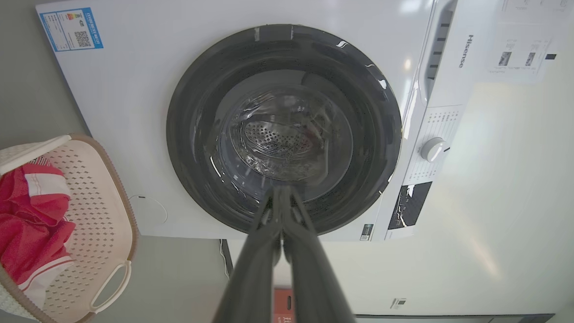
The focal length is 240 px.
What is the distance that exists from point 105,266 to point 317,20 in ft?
2.150

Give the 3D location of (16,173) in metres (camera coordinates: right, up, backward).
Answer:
(-0.435, -0.018, -0.361)

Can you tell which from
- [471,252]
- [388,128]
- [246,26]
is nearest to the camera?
[246,26]

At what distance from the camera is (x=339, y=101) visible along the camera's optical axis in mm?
523

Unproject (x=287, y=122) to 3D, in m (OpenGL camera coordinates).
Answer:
(0.000, 0.093, -0.580)

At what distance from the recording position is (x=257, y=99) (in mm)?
528

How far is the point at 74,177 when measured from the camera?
0.467 m

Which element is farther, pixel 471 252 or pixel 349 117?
pixel 471 252

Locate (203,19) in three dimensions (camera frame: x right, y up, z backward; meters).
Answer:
(-0.156, 0.263, -0.453)

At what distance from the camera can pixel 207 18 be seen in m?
0.452

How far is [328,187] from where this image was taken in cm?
63.9

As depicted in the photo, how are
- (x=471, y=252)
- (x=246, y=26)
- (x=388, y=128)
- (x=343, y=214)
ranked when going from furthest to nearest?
(x=471, y=252), (x=343, y=214), (x=388, y=128), (x=246, y=26)

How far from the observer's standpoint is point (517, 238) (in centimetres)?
99.3

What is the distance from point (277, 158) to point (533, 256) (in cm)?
137.3

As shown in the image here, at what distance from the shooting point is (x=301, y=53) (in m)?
0.445

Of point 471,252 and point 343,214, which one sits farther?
point 471,252

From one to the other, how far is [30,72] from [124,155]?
0.787 feet

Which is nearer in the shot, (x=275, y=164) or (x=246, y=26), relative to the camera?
(x=246, y=26)

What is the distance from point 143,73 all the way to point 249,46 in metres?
0.240

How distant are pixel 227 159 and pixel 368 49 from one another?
0.396 meters

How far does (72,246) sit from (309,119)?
0.603 m

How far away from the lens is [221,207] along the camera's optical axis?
2.084 ft

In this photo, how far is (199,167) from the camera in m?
0.576
